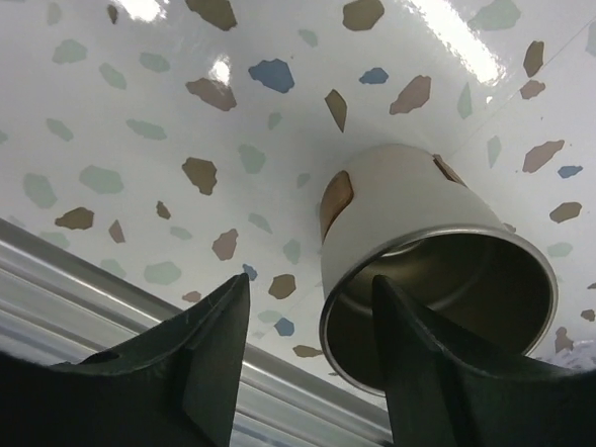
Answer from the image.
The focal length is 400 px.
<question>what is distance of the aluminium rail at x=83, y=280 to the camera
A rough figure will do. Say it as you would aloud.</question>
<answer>Two hundred nineteen millimetres</answer>
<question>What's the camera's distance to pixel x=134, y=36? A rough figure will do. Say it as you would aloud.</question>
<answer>One hundred fifty-nine millimetres</answer>
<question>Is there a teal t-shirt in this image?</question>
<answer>Nope</answer>
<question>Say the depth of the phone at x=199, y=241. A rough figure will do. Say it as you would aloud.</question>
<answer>Phone not found</answer>
